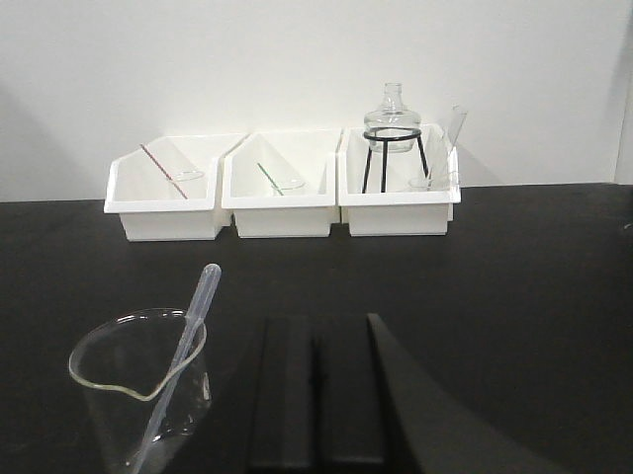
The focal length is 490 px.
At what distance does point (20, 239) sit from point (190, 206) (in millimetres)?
300

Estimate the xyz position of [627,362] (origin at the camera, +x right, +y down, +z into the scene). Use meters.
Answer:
(0.245, 0.111, 0.386)

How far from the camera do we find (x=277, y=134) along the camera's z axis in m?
0.830

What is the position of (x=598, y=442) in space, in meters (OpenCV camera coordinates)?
(0.181, 0.142, 0.314)

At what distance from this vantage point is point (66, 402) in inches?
15.20

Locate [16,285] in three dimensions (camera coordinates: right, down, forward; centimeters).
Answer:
(-36.0, 7.8, 59.4)

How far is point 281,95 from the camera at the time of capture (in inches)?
32.01

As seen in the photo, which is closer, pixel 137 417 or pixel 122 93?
pixel 137 417

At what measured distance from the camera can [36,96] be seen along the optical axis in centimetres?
85.5

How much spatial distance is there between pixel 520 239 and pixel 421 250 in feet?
0.420

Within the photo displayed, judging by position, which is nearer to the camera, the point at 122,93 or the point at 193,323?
the point at 193,323

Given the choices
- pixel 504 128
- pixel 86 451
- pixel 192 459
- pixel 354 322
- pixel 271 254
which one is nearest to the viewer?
pixel 192 459

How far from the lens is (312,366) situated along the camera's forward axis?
92 mm

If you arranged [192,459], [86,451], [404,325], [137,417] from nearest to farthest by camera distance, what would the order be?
[192,459] → [137,417] → [86,451] → [404,325]

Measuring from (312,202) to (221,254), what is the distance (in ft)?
0.448

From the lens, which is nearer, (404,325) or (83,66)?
(404,325)

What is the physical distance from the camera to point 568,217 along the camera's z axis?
0.675 metres

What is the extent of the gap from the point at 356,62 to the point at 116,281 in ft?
1.600

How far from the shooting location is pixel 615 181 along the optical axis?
808 mm

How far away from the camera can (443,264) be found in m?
0.569

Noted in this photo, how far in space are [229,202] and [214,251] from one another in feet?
0.224

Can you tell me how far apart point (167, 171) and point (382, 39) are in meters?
0.400

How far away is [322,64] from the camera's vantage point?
2.588 ft
